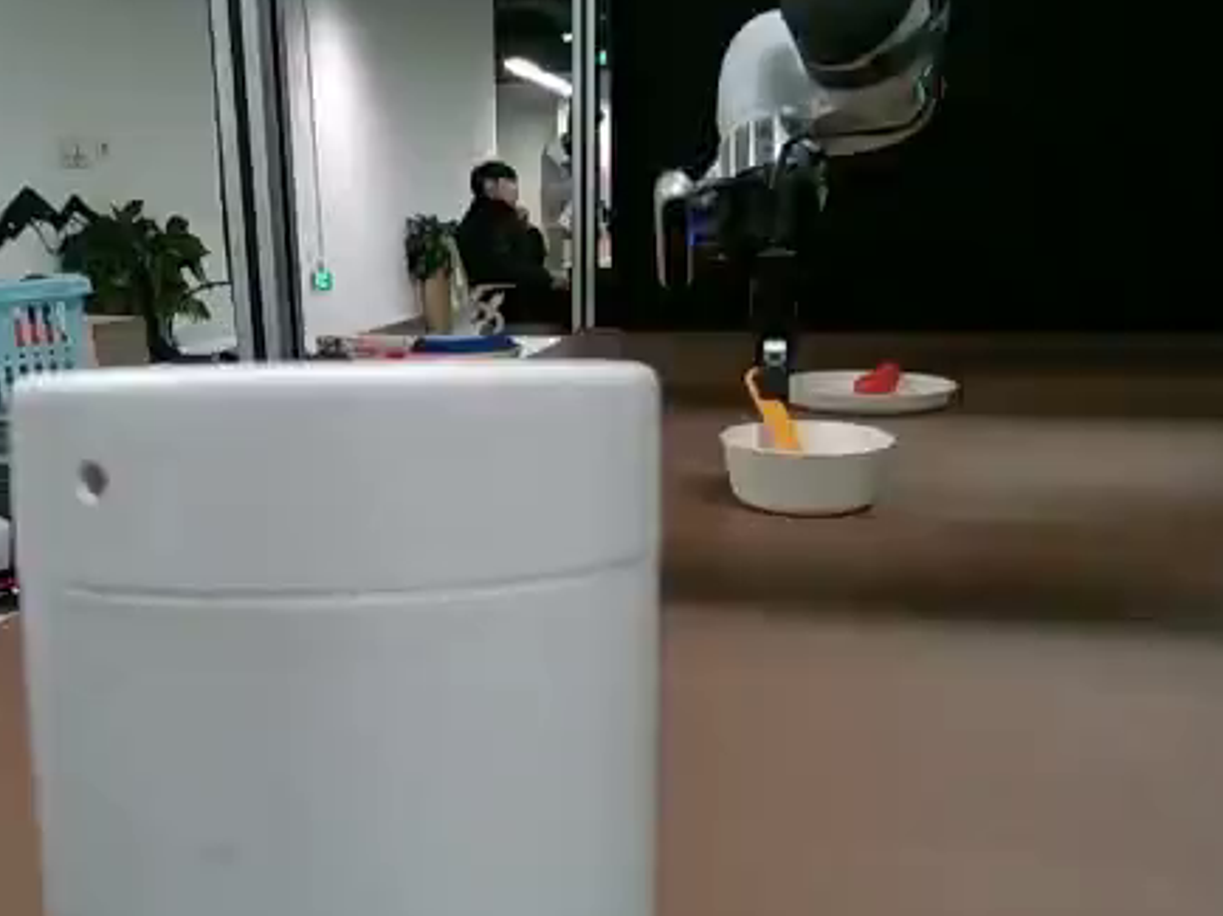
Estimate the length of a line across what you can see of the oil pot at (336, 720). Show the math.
Real span ~ 5.6 cm
Edge pixels: (35, 793), (655, 793)
Span in the image = 655 - 35 = 620 px
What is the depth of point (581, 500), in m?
0.087
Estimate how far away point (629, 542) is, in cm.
9.3
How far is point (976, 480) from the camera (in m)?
0.824
